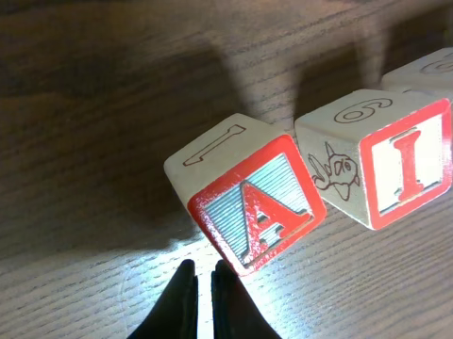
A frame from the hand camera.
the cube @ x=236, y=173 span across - 1 in
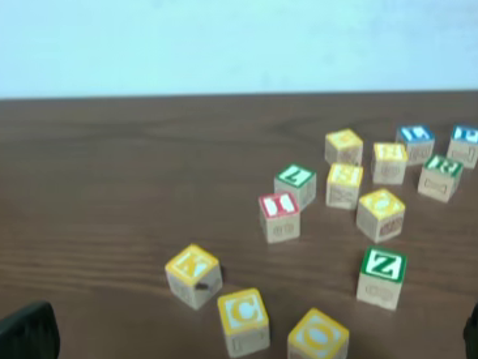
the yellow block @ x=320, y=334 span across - 1 in
